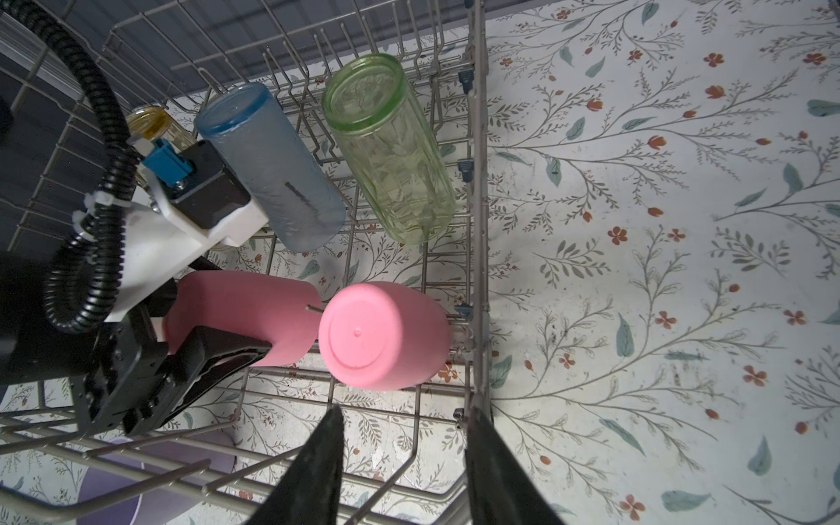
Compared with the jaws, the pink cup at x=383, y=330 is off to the left.
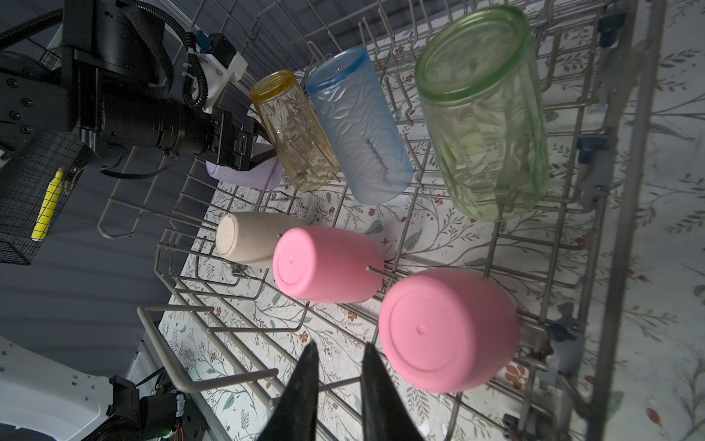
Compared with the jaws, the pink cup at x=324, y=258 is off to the left.
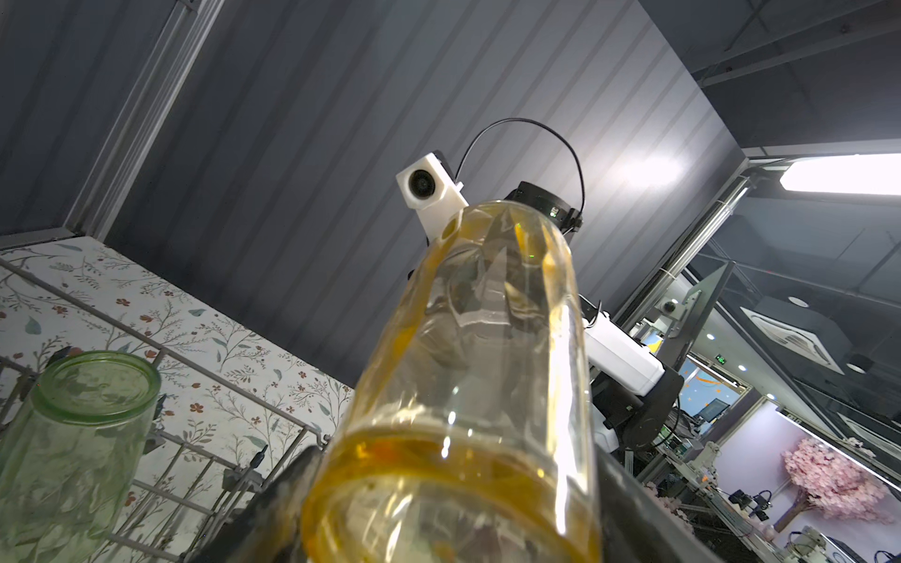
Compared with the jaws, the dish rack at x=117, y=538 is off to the left.
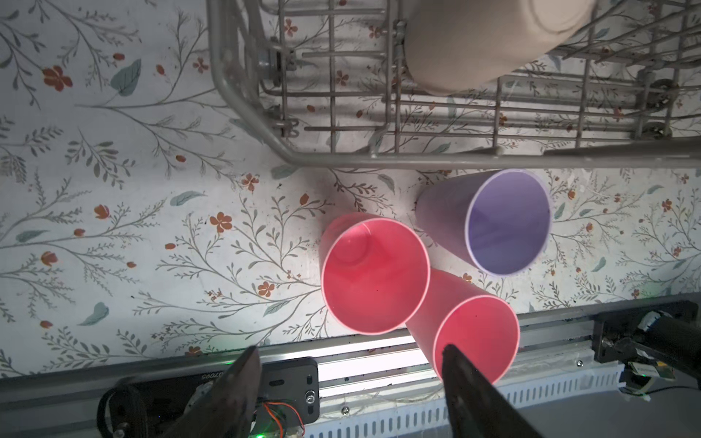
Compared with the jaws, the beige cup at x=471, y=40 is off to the right.
